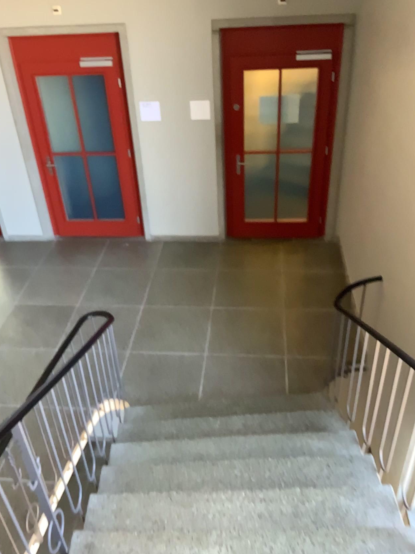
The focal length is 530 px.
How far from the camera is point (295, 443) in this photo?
353cm

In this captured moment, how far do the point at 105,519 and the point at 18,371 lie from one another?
2.34 meters

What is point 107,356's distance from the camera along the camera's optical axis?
11.2ft

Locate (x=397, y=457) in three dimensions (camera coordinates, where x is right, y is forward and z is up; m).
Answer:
(1.23, 3.53, -1.17)

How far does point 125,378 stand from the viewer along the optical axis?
15.3ft

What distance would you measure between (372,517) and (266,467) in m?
0.68

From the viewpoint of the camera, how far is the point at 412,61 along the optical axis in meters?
3.28

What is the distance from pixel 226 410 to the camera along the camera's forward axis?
163 inches

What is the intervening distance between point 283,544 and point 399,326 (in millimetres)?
1679

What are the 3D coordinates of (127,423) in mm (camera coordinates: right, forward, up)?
(-596, 4006, -1087)

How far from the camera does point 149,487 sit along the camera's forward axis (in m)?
2.97

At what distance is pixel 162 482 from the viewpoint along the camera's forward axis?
302cm

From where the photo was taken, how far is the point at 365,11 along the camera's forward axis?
4.80 meters

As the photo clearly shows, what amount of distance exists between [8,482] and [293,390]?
2231mm

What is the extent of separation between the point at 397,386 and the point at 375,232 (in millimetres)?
1369

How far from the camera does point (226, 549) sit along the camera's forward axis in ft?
8.28

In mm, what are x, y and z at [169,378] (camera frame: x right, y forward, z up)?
(-326, 4621, -873)

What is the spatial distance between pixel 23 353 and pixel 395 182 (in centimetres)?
353
